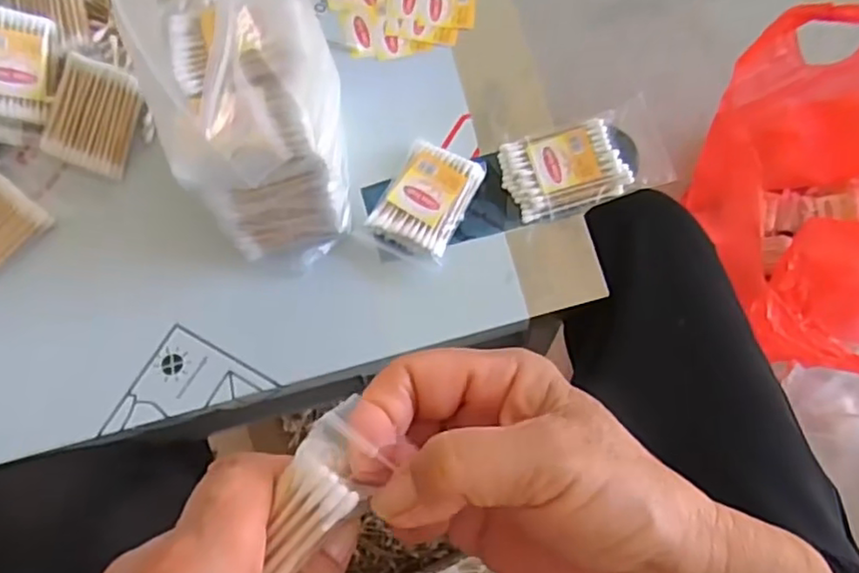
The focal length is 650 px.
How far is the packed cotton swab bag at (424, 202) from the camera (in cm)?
45.5
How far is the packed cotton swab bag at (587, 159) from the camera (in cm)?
46.5
